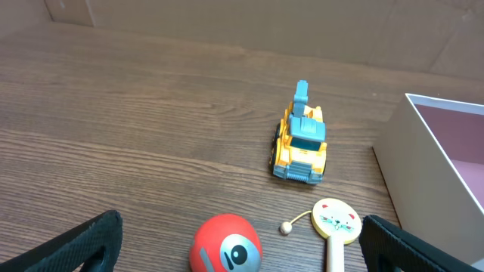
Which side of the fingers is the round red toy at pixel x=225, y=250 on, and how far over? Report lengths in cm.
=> Left: 1.2 centimeters
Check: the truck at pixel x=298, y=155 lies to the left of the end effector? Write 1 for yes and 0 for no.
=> 0
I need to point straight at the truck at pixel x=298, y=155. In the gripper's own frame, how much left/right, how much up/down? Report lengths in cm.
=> Right: 6.1 centimeters, then down: 6.5 centimeters
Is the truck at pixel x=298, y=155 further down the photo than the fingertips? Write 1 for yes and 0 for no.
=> 0
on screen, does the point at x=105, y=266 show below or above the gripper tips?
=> Below
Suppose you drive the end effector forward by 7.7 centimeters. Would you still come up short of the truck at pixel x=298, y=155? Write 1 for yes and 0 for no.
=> 1
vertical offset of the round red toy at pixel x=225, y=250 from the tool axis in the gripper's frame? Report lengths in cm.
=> Down: 7.8 centimeters
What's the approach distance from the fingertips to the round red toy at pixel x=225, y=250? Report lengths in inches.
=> About 2.0 inches
